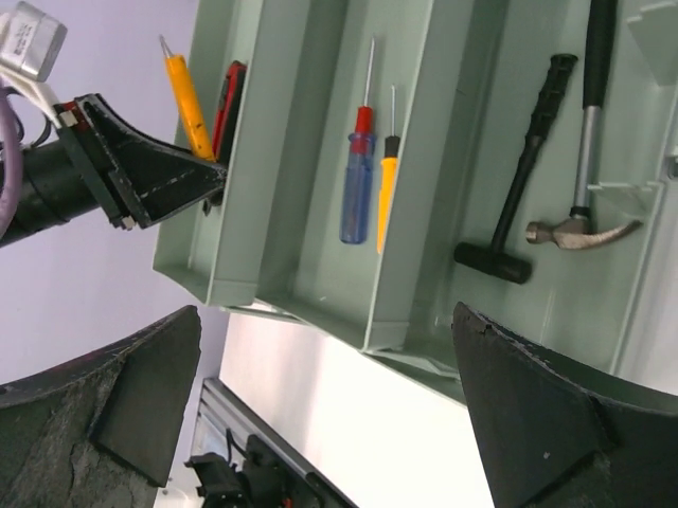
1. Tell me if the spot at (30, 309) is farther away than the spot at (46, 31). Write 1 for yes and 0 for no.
1
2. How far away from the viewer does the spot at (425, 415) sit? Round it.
44 centimetres.
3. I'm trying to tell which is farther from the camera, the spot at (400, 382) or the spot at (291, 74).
The spot at (400, 382).
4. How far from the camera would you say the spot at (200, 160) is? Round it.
33 centimetres.
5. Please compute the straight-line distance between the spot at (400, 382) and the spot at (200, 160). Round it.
32 centimetres.
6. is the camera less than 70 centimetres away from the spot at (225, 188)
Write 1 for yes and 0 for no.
1
